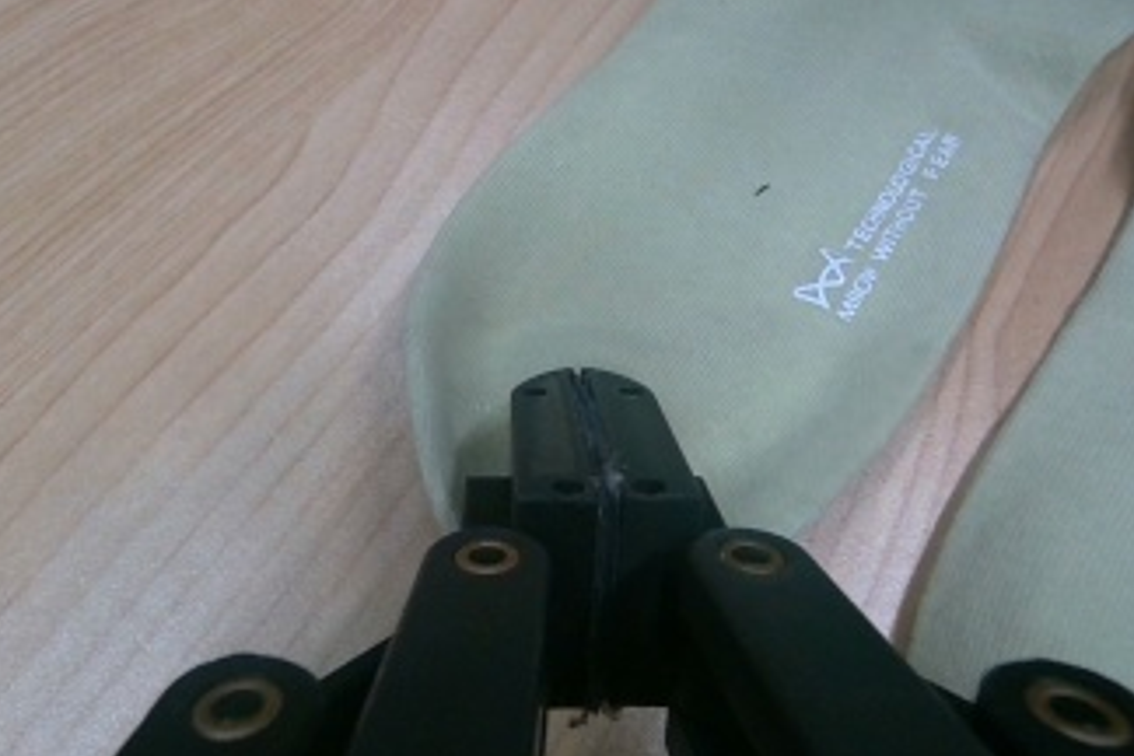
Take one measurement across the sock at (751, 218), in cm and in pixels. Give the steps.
Physical size ~ 7.8 cm
Opposite edges: (569, 100), (947, 345)
Size in pixels = sqrt((947 - 569)**2 + (345 - 100)**2) = 450 px
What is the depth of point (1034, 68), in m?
0.145
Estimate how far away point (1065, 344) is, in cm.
12.1
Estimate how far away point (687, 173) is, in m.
0.120
